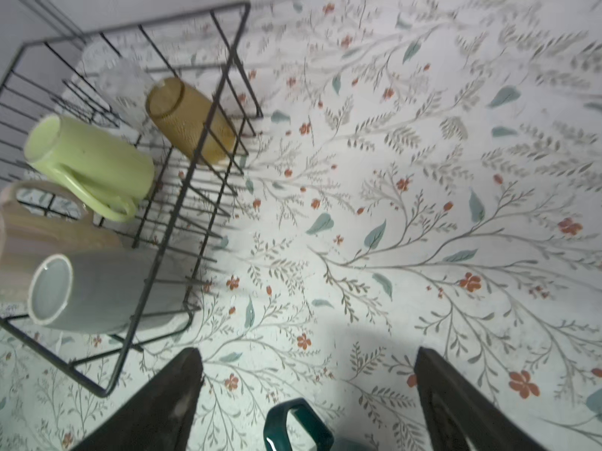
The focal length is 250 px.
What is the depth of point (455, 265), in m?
0.230
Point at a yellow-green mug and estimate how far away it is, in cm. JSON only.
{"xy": [84, 158], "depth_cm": 27.6}
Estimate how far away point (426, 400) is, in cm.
8.7
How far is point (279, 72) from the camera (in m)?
0.372
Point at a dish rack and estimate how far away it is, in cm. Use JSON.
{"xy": [42, 74], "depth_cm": 58.3}
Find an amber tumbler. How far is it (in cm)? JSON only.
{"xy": [177, 107], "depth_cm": 25.8}
